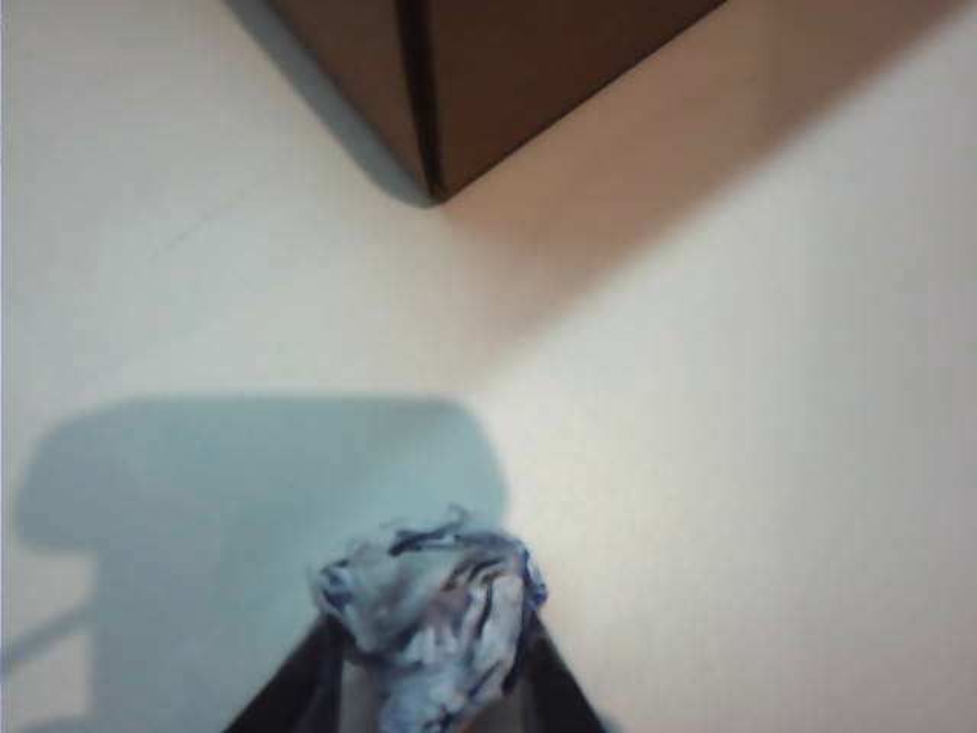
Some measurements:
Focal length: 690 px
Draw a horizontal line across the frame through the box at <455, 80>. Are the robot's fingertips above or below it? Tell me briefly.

In the frame, the robot's fingertips are below the box at <455, 80>.

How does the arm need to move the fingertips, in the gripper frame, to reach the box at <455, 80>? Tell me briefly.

I'd say 0.002 m right, 0.067 m up and 0.045 m forward.

